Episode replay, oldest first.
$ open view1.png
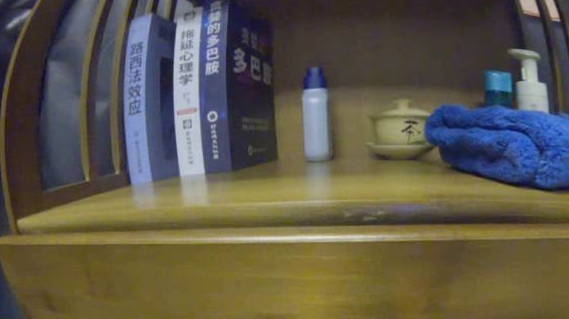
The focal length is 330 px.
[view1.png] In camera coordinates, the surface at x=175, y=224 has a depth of 16.7 centimetres.
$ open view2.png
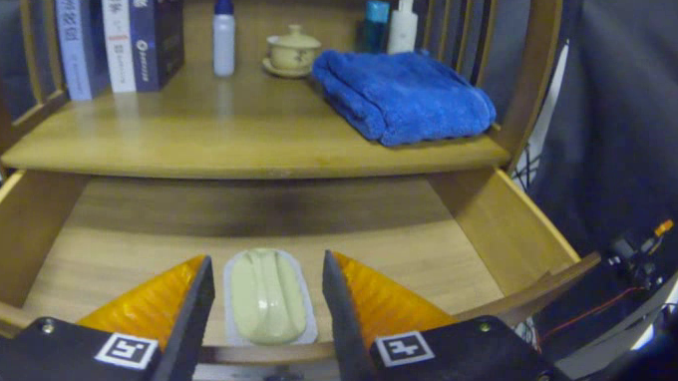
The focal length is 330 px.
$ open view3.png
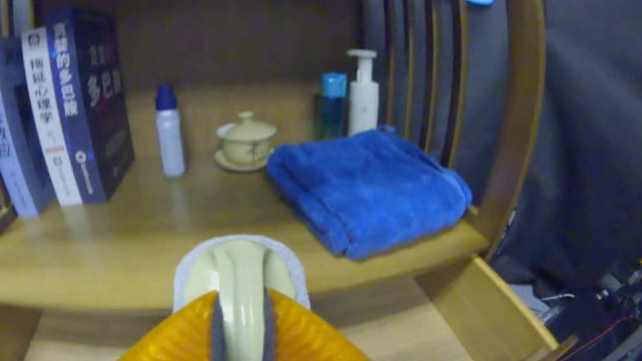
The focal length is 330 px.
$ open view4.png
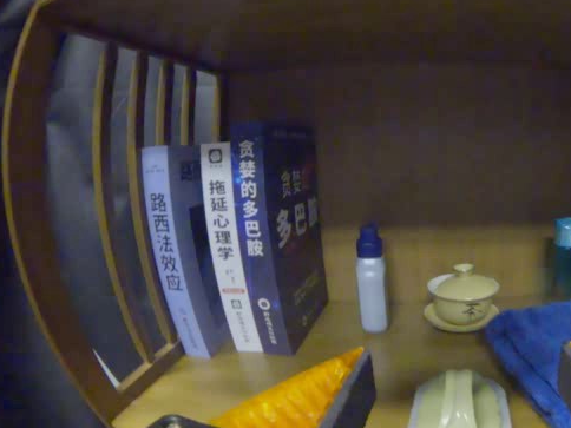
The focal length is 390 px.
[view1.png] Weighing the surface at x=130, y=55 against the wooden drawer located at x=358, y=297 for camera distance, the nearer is the wooden drawer located at x=358, y=297.
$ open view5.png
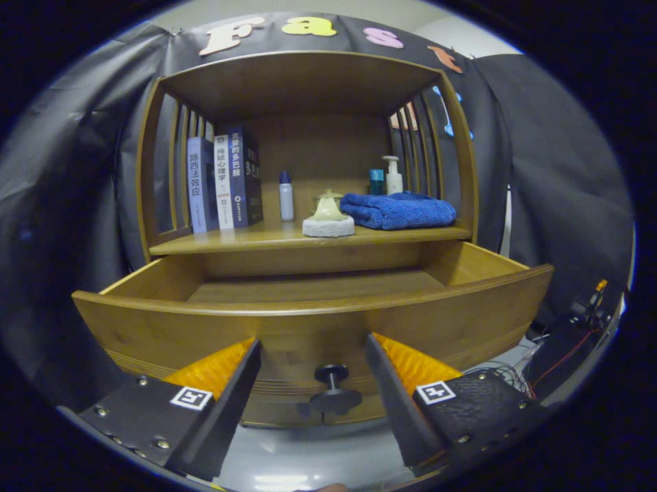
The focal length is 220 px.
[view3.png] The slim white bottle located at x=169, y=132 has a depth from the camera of 37.9 centimetres.
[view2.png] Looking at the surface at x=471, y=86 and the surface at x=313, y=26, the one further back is the surface at x=313, y=26.
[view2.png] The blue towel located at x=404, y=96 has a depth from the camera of 29.4 centimetres.
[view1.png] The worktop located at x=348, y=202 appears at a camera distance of 14.4 centimetres.
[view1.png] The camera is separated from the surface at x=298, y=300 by 13.0 centimetres.
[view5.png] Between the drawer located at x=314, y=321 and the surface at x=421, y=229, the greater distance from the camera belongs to the surface at x=421, y=229.
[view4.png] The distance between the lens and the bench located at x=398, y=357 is 36.0 centimetres.
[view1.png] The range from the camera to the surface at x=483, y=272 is 11.3 centimetres.
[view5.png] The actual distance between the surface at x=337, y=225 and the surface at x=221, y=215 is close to 29.8 centimetres.
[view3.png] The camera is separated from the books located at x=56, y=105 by 26.2 centimetres.
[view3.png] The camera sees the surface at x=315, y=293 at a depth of 24.0 centimetres.
